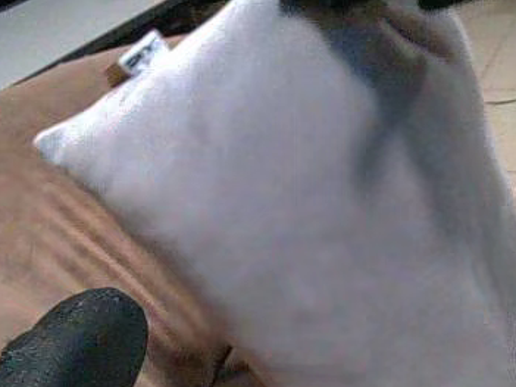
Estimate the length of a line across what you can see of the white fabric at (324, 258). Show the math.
Physical size ≈ 21.2 cm
Endpoints: (230, 337), (486, 125)
Size in the image = √((486 − 230)² + (337 − 125)²) = 332 px
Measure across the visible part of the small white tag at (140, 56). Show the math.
Physical size ≈ 3.0 cm
Endpoints: (125, 70), (162, 38)
Size in the image = √((162 − 125)² + (70 − 38)²) = 49 px
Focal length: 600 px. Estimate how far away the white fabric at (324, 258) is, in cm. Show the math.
Distance = focal length × physical size / size in the image = 600 × 21.2 / 332 = 38.3 cm
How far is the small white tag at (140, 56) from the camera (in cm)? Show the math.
Distance = focal length × physical size / size in the image = 600 × 3.0 / 49 = 36.7 cm
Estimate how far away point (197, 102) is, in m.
0.349
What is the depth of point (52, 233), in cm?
57.7
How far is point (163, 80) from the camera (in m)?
0.357
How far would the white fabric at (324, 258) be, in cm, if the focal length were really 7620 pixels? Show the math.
Distance = focal length × physical size / size in the image = 7620 × 21.2 / 332 = 486.6 cm
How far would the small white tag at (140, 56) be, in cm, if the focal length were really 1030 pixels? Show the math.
Distance = focal length × physical size / size in the image = 1030 × 3.0 / 49 = 63.1 cm
